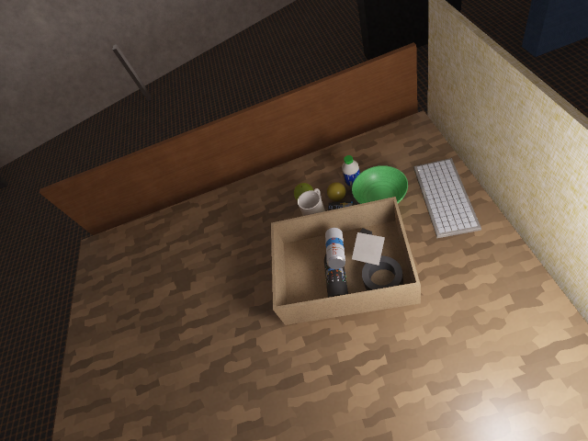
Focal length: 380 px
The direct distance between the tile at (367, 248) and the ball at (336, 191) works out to 0.9 feet.
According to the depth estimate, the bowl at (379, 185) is 4.5 feet from the camera.
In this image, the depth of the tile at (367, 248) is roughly 3.8 feet.
